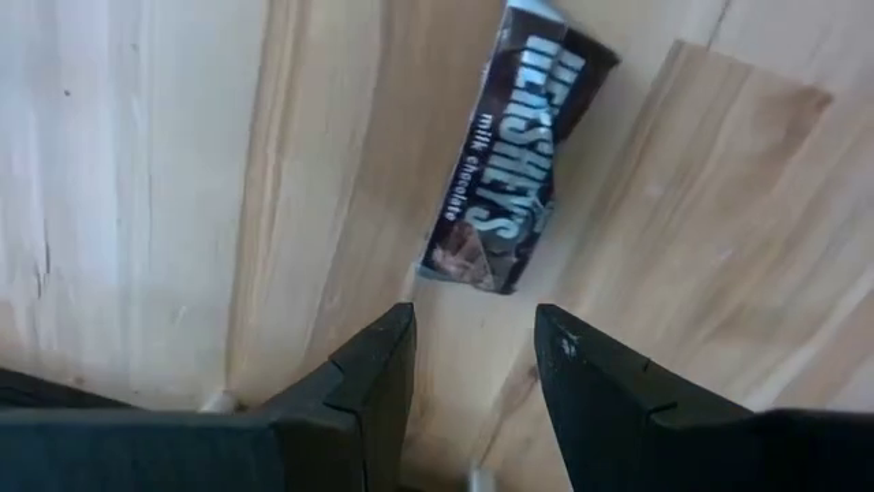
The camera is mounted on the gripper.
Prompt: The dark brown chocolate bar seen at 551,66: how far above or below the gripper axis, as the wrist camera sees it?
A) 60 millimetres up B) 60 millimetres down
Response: A) 60 millimetres up

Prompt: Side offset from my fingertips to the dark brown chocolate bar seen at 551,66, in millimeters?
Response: 14 millimetres to the right.

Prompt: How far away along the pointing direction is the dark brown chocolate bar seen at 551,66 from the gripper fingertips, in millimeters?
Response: 7 millimetres.

